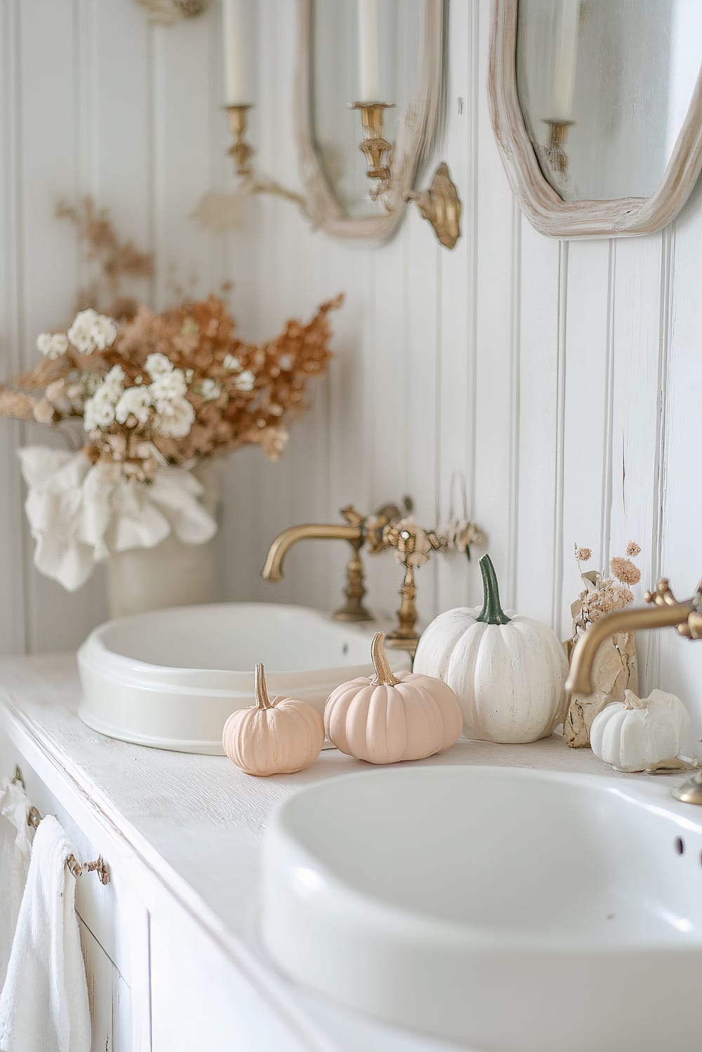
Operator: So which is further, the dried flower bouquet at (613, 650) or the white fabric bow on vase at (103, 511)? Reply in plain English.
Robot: The white fabric bow on vase is deeper.
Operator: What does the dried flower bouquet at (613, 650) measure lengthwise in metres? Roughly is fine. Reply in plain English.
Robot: close to 0.2 meters
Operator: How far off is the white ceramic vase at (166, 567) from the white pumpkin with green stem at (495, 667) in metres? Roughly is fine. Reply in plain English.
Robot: Close to 0.6 meters.
